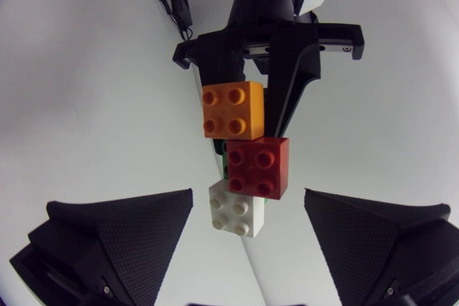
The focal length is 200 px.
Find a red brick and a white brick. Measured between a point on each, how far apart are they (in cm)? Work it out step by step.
Red brick: pixel (257, 167), depth: about 10.4 cm
White brick: pixel (238, 208), depth: about 11.3 cm
Difference across the image: about 2.9 cm
Depth difference = 11.3 - 10.4 = 0.9 cm
Distance = sqrt(difference across the image^2 + depth difference^2) = sqrt(2.9^2 + 0.9^2) = 3.0 cm
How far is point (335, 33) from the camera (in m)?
0.114
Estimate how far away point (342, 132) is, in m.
0.656
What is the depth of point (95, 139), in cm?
20.8
